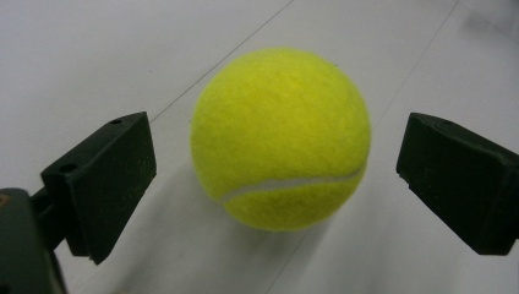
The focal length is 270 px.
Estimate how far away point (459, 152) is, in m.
0.07
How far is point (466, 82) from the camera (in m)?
0.18
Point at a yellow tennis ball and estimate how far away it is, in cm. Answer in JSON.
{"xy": [280, 139], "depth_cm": 7.1}
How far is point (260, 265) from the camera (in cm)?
11.7
